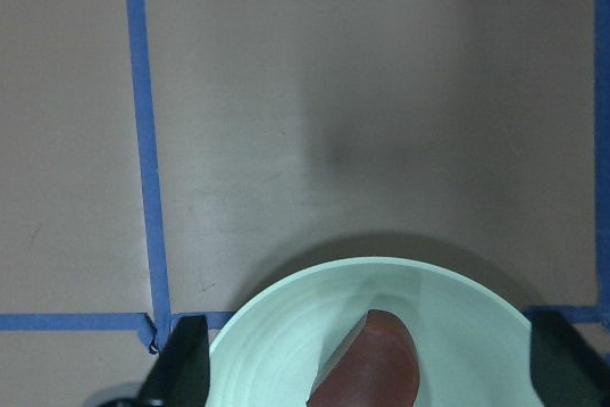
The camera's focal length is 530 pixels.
Input: how far till the fingertips are even with the bun located at <367, 368>
(Unit: centimeters) Answer in a sentence.
Output: The approach-axis offset between the TCP and the bun located at <367, 368> is 5.8 centimetres.
Input: What planar nudge makes the fingers point straight at the bun located at <367, 368> in centimeters? Answer in a sentence.
Output: The in-plane displacement between the gripper axis and the bun located at <367, 368> amounts to 0.5 centimetres right and 4.7 centimetres down.
